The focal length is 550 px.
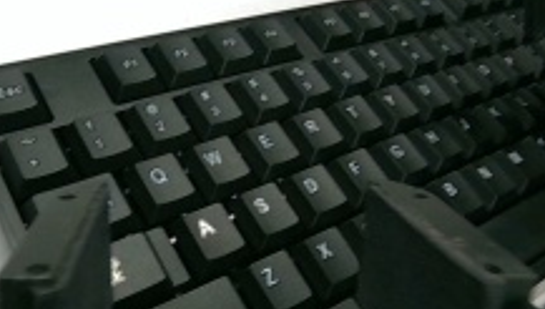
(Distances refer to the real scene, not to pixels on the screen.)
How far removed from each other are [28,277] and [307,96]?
0.132m

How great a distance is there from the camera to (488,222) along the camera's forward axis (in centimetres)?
18.6

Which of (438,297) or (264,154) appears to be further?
(264,154)

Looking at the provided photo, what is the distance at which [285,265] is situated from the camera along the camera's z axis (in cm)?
14.4

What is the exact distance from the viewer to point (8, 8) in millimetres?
192

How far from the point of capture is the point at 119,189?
0.457 feet

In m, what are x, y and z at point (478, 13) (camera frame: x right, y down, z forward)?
(0.093, -0.064, 0.269)

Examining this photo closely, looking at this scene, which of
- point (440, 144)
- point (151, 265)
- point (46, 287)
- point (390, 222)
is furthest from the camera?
point (440, 144)

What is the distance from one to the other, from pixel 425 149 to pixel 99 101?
0.362 ft

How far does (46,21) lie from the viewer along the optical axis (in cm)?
19.5

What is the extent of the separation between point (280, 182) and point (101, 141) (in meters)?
0.054

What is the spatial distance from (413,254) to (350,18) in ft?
0.511

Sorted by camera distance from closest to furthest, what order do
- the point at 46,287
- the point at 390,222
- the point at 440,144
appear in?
the point at 46,287, the point at 390,222, the point at 440,144

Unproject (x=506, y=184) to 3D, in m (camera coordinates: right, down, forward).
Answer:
(0.078, 0.011, 0.196)

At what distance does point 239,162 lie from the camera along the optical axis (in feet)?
0.519

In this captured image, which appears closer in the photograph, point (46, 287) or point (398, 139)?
point (46, 287)

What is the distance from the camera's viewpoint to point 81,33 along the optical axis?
0.198m

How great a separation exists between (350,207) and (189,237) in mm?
55

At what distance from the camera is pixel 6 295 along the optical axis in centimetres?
6.4

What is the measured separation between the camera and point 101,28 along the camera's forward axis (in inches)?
8.00

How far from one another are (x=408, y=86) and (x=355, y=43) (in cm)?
2.7

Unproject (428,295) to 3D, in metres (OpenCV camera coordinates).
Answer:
(0.022, 0.020, 0.082)
